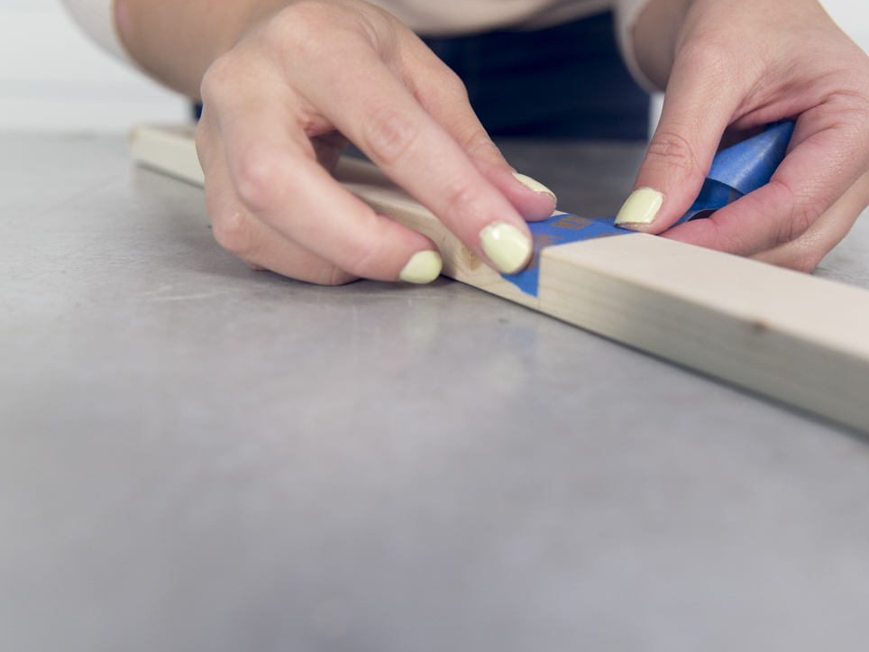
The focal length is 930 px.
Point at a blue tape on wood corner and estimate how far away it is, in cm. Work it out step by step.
Location: (712, 197)
Edge pixels: (502, 275), (791, 134)
Size in the image = √((791 - 502)² + (275 - 134)²) = 322 px
True size ≈ 13.0 cm
Distance from the camera = focal length · true size / size in the image = 930 · 13.0 / 322 = 37.5 cm
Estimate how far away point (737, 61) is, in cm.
36.0
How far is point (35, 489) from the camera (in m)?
0.220
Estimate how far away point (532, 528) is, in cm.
21.3
